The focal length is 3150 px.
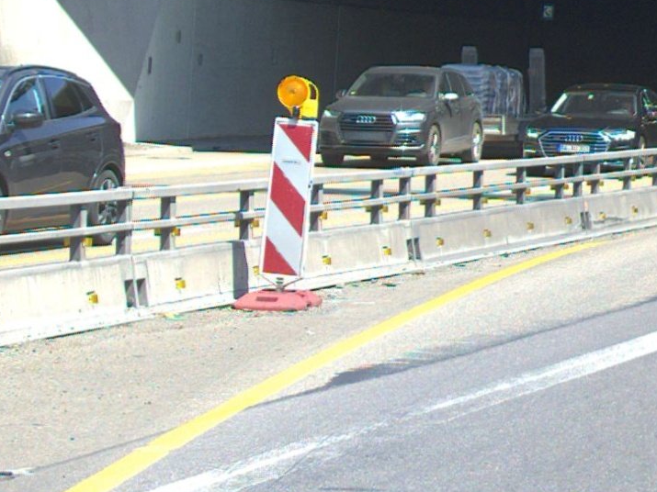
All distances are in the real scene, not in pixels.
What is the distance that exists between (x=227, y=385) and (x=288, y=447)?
2.58m

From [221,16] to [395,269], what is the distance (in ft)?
129

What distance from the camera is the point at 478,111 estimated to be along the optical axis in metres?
54.3

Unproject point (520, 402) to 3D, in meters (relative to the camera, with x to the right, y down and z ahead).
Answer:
(0.90, 0.73, 14.79)

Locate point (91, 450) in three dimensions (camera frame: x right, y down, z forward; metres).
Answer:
(-0.95, 0.82, 12.77)

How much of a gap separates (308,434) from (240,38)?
51.3 metres

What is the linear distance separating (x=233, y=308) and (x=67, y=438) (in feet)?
23.2

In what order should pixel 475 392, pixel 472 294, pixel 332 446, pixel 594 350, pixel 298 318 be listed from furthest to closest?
pixel 472 294 > pixel 298 318 > pixel 594 350 > pixel 475 392 > pixel 332 446

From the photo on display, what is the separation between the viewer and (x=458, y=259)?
83.8ft

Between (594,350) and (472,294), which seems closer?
(594,350)

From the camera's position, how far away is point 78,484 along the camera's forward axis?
1179cm

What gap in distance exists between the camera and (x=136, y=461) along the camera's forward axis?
12.5 m

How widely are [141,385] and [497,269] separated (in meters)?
9.65

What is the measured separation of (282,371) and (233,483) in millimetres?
4323

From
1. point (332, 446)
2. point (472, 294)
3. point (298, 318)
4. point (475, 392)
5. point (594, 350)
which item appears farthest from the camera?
point (472, 294)

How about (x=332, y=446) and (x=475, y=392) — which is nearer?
(x=332, y=446)

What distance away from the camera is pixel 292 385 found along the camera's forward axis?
15.5 meters

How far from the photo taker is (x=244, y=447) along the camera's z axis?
1288cm

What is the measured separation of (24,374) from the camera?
15.9 metres

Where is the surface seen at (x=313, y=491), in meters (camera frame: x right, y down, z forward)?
(-0.05, 0.90, 11.69)

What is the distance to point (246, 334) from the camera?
60.8ft

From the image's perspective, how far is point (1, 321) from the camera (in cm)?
1734
